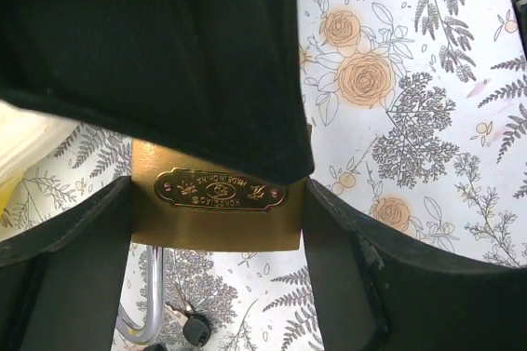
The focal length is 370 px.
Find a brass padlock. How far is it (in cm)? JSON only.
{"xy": [193, 204], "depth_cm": 13.4}
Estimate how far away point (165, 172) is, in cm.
13.3
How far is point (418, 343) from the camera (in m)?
0.06
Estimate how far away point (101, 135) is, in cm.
31.0
